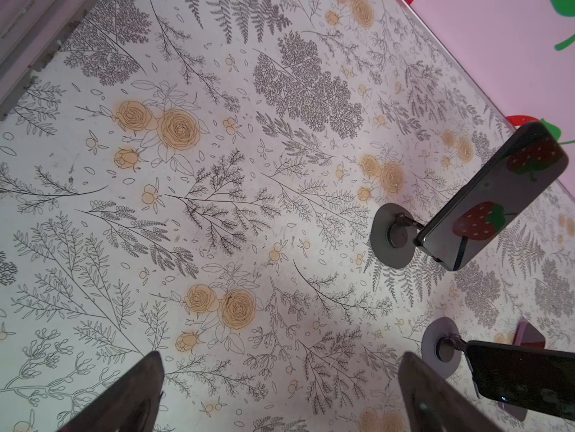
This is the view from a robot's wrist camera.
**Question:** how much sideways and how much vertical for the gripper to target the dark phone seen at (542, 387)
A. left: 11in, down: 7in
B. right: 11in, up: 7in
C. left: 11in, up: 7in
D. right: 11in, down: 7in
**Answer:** D

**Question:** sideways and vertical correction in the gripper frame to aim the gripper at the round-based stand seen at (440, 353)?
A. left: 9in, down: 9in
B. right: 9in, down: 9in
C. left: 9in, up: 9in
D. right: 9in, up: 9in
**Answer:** B

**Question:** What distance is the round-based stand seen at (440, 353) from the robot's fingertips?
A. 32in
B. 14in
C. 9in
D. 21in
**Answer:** B

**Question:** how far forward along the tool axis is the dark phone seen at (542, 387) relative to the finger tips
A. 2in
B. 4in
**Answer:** B

